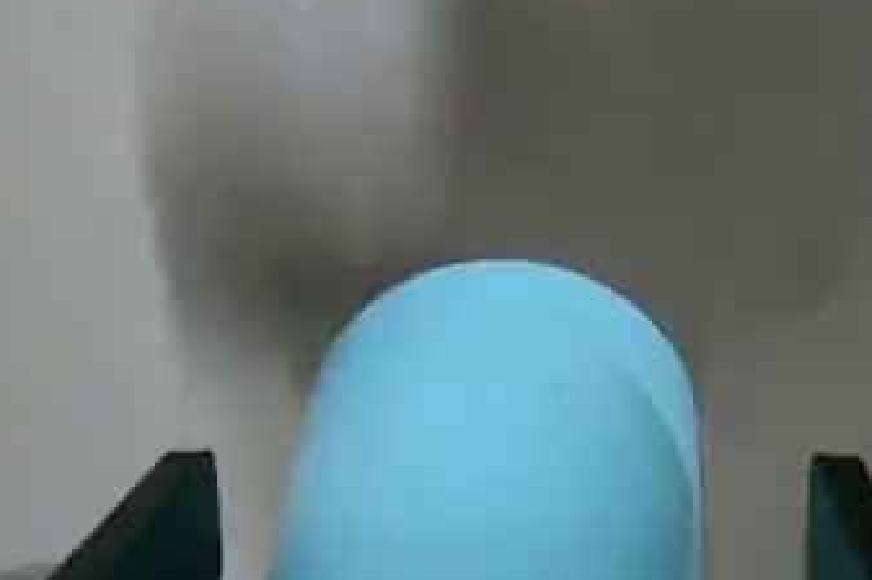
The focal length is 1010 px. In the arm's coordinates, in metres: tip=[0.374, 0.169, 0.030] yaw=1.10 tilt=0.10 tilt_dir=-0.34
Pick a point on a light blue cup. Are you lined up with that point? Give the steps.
Light blue cup: pixel (477, 511)
Spot straight below the gripper: (520, 474)
Offset right in the image ≈ -0.004 m
Offset up in the image ≈ 0.012 m (measured in the arm's xy plane; from this camera angle, the point appears below the landing spot)
Image right, in the arm's axes = (cos(yaw), sin(yaw)) = (cos(1.10), sin(1.10)) = (0.454, 0.891)
Image up, in the arm's axes = (-sin(yaw), cos(yaw)) = (-0.891, 0.454)
Move = offset right × image right + offset up × image up = -0.004 × (0.454, 0.891) + 0.012 × (-0.891, 0.454) = (-0.013, 0.002) m
New position = tip + move = (0.374, 0.169) + (-0.013, 0.002) = (0.361, 0.171) m
Distance to move = √((-0.013)² + 0.002²) = 0.013 m
Lined up (within 0.02 m)? 0.013 < 0.02, so yes
